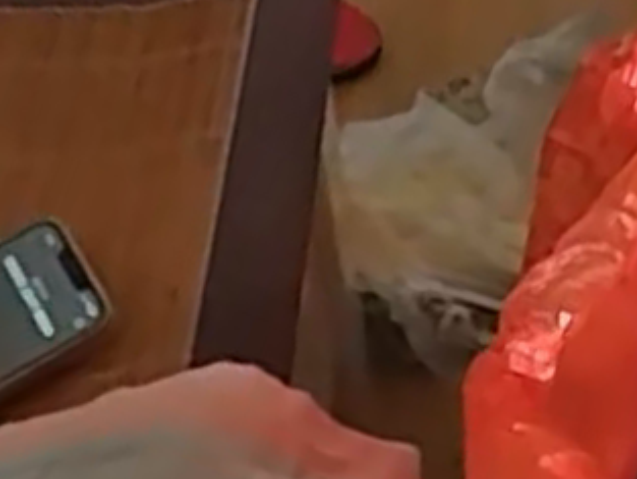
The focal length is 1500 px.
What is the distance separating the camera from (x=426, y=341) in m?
1.005

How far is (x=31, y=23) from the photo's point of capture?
0.770m

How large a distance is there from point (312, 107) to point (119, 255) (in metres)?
0.134

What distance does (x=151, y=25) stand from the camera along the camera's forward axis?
0.754m

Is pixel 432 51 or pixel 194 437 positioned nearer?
pixel 194 437

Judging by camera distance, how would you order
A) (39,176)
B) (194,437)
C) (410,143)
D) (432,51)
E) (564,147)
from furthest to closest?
(432,51) → (410,143) → (39,176) → (564,147) → (194,437)

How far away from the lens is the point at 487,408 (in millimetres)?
406

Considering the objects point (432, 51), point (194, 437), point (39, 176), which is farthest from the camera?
point (432, 51)

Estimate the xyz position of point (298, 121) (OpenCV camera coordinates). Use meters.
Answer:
(-0.010, -0.058, 0.738)

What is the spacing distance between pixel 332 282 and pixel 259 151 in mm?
359

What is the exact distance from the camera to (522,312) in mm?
413

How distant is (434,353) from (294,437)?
17.60 inches

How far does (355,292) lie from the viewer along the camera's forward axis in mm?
1109

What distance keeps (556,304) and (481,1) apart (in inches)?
55.77

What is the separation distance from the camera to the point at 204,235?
66.5 cm

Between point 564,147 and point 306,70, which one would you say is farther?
point 306,70

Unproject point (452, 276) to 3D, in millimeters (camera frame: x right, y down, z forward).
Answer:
(90, 25, 998)

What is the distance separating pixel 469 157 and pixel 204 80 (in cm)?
47.4

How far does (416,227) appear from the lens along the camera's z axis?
3.450ft

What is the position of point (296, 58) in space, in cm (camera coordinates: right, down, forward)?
(-1.1, -9.2, 75.7)

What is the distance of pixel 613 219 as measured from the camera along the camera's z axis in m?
0.413

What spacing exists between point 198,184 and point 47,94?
10.0 cm

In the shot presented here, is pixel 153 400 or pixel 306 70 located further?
pixel 306 70
